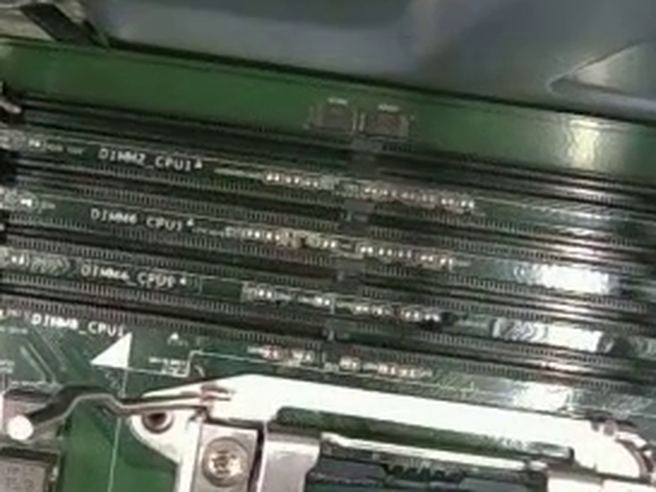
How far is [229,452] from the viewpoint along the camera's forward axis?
0.161m

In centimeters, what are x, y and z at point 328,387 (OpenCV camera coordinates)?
(0.0, 2.5, 16.7)

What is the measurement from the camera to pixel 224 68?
16.5cm

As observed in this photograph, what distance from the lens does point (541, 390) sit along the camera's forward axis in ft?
0.566

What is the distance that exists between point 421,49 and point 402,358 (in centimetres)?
5.3

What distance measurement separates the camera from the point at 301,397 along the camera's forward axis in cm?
16.6

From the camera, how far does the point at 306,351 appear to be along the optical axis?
0.167 metres

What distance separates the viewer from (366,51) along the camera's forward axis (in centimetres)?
16.2

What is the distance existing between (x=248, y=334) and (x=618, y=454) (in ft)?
0.223

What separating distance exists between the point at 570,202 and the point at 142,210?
74 mm

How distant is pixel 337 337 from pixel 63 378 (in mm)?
48

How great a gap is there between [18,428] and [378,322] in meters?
0.065

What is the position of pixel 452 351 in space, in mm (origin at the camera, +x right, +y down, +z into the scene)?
(21, 18, 170)

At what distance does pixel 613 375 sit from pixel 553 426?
0.54 inches

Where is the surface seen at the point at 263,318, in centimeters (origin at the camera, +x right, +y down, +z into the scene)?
(-1.1, 1.3, 16.6)

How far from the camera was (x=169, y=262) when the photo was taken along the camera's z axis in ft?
0.535

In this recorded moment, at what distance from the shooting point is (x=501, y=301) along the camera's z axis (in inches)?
6.74

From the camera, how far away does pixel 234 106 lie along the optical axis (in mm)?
165
